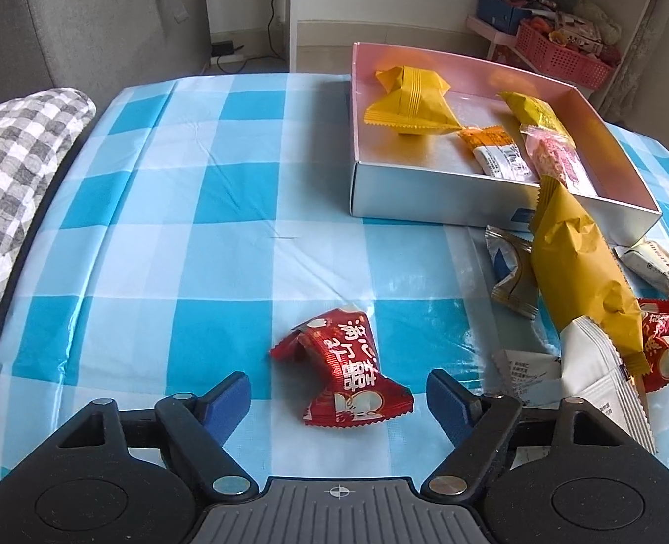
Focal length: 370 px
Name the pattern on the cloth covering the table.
blue and white checks
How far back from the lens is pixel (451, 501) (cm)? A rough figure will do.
Pixel (451, 501) sits about 5 centimeters away.
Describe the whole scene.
A black two-fingered gripper is held over a table with a checked blue and white covering, with a red wrapped snack between its open fingers. An open box with a few wrapped snacks in it sits towards the back, and more packets in gold, white and red lie on the right. Behind the table are a grey piece of furniture on the left and a pink basket full of items on the right.
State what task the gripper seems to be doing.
picking up wrapped snacks, probably to box them
